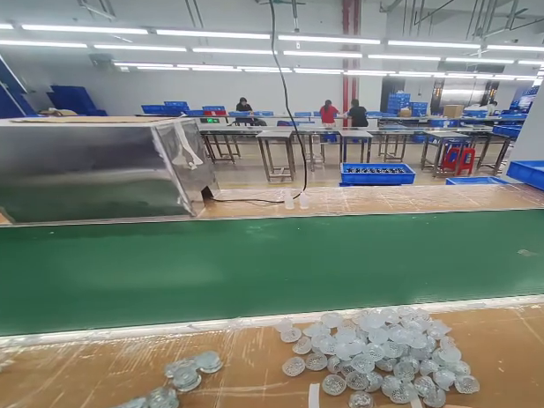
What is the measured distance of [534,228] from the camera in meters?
0.96

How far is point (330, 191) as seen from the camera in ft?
4.45

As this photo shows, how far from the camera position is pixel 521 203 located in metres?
1.02

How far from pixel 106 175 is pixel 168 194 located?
17.1 cm

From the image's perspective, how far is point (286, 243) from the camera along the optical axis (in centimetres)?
107.3

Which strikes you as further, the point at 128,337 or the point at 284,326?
the point at 128,337

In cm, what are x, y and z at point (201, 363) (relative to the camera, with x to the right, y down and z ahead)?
(-11.8, 34.5, 44.7)

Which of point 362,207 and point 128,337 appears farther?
point 362,207

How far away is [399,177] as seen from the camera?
2.19 metres

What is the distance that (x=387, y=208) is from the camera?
3.517 feet

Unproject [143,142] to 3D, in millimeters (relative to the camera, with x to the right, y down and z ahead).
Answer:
(-357, -228, 1054)

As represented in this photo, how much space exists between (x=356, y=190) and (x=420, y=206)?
36.1 cm

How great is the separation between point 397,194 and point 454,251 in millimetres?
430

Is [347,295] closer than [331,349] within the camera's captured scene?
No

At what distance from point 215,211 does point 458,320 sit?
3.512ft

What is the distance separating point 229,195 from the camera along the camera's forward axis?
1.47 metres

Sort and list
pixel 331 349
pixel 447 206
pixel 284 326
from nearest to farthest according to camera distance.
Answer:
pixel 331 349, pixel 284 326, pixel 447 206

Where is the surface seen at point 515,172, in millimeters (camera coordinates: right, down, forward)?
(1426, -289, 1408)

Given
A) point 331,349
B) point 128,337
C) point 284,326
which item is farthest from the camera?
point 128,337

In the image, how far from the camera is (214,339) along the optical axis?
527mm

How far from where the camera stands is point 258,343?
488 mm

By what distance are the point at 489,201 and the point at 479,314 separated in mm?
873

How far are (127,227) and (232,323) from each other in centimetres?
80.1
